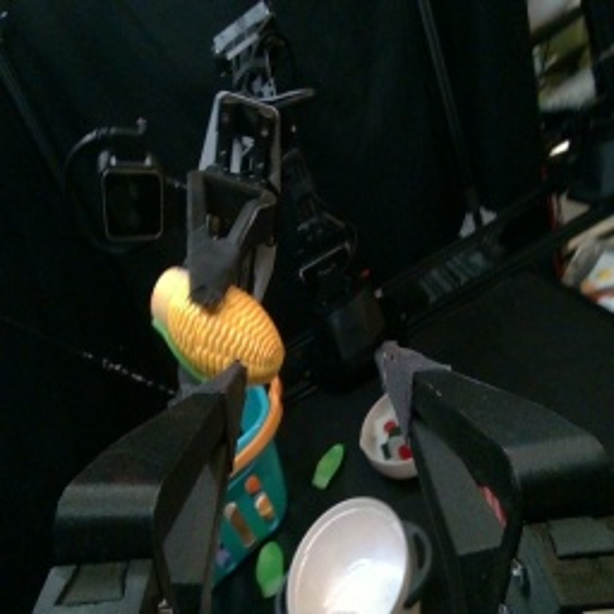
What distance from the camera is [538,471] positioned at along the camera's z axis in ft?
0.236

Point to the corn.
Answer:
(217, 327)

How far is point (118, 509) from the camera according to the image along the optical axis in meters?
0.070

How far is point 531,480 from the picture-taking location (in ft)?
0.234

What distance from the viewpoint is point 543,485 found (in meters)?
0.071

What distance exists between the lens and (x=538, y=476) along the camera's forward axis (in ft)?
0.235

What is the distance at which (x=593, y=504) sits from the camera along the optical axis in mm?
72
